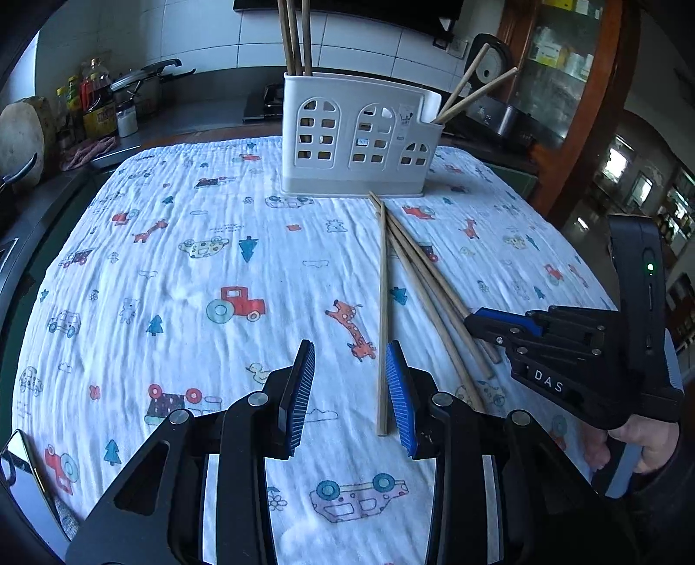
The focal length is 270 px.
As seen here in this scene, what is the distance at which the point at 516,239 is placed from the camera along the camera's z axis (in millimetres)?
322

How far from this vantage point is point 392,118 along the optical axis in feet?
0.82

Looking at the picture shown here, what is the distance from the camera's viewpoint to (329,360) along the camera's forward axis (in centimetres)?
17.3

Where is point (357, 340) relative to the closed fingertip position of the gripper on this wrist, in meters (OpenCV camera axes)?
(0.005, 0.007, 0.056)

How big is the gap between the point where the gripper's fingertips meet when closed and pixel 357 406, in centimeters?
5.0

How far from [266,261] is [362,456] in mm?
168

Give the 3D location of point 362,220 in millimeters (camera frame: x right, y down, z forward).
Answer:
(13, -66, 284)

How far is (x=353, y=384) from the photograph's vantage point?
0.539ft

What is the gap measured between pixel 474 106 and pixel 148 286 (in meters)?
1.19

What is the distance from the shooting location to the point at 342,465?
0.419 feet

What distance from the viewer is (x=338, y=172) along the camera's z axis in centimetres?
29.1

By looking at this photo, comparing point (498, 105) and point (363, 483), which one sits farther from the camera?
point (498, 105)

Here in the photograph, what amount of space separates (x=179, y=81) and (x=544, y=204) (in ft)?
5.15

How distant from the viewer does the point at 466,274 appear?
0.25m

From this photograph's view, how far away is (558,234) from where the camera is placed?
37.4 cm

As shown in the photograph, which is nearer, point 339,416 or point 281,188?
point 339,416

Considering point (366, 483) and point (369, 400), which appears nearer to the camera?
point (366, 483)

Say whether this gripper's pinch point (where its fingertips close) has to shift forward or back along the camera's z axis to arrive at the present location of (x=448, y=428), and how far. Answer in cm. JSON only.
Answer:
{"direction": "back", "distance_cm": 6.6}

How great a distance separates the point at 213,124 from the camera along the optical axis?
1.711 feet

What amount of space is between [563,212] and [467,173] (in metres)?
0.88

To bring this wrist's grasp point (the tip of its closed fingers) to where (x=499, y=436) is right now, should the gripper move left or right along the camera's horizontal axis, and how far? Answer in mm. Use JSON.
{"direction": "right", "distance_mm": 46}

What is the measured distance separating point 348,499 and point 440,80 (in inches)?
56.74

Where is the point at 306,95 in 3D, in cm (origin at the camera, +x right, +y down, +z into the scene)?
(-4.3, -18.2, 21.5)

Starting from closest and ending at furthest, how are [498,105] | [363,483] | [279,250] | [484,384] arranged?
[363,483] < [484,384] < [279,250] < [498,105]

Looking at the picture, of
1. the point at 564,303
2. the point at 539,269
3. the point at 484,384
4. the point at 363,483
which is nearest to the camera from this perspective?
the point at 363,483

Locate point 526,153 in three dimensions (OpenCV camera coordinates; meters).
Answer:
(0.764, -0.554, 0.882)

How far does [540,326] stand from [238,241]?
0.870 feet
